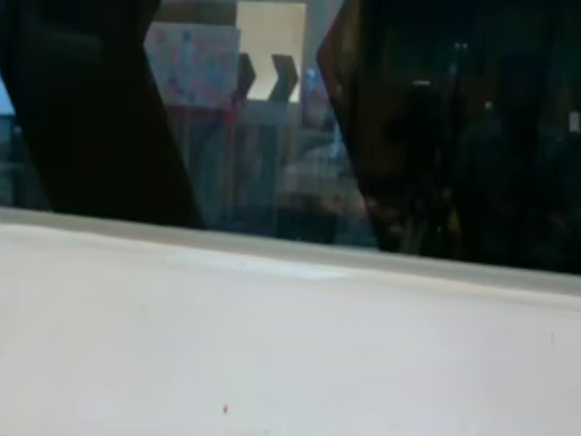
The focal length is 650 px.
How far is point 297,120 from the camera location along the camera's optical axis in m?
0.746

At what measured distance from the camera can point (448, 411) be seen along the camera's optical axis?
2.387ft

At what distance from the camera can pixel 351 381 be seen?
74.4 cm

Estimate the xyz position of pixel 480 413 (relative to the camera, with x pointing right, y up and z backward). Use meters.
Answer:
(0.214, -0.220, -0.721)

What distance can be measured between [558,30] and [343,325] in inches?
15.07

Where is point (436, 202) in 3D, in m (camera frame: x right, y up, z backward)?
(0.163, 0.017, -0.735)

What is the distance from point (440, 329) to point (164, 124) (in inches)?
15.68

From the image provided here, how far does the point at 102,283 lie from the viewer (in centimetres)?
78.5

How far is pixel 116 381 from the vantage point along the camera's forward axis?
2.637ft

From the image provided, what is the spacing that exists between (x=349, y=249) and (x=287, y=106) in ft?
0.588

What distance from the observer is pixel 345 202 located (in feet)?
2.472

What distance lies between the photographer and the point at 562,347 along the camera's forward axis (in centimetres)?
69.4

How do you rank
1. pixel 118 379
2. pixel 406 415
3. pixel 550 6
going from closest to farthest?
1. pixel 550 6
2. pixel 406 415
3. pixel 118 379

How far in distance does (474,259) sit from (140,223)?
1.324 ft

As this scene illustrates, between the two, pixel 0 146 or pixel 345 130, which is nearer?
pixel 345 130

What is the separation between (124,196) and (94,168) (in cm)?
5.1

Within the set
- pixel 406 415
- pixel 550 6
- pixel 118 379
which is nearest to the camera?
pixel 550 6

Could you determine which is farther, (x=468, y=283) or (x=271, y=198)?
(x=271, y=198)

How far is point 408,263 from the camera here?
29.25 inches

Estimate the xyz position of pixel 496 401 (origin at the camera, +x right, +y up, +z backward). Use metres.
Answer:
(0.229, -0.205, -0.716)

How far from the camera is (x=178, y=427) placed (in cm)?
79.7

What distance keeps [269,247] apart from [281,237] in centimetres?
2.1
